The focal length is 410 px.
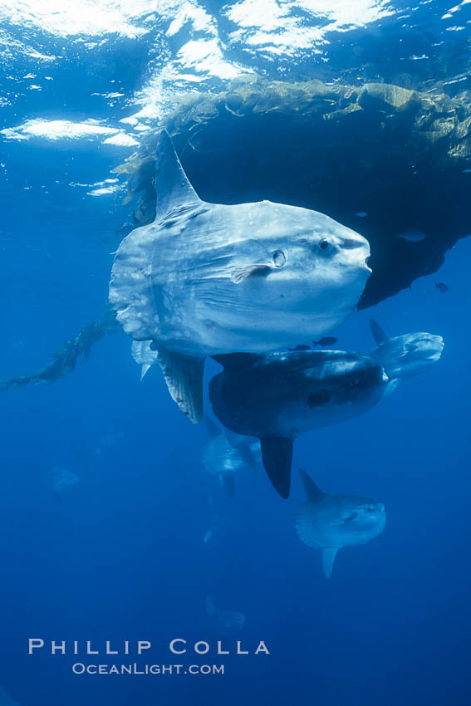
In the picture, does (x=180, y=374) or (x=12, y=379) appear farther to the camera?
(x=12, y=379)

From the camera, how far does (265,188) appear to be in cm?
634

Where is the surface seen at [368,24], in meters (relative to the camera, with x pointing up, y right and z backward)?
(5.90, 2.39, -7.44)

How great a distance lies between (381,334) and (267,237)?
10.1 m

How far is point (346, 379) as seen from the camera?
277 cm

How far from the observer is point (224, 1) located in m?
7.20

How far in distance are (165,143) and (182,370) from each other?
4.98 ft

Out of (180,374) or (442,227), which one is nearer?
(180,374)

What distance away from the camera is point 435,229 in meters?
6.94

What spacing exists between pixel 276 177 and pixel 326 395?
4392 millimetres

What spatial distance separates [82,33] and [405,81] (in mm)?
6572

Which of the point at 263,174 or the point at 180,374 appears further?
the point at 263,174

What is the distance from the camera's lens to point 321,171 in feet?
19.3

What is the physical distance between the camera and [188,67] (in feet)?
30.0

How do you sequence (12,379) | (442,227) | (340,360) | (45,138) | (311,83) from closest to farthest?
(340,360), (311,83), (442,227), (12,379), (45,138)

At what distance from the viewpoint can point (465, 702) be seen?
827 inches

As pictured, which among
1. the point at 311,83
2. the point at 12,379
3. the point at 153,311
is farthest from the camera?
the point at 12,379

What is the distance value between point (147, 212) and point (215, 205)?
5.71 meters

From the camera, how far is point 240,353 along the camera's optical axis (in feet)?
9.28

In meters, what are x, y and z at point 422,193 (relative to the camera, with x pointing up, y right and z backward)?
(2.40, 2.80, -6.21)

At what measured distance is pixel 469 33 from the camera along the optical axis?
24.9 feet

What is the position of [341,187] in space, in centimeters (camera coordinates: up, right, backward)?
(242, 155, -604)

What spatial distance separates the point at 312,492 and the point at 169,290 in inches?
226
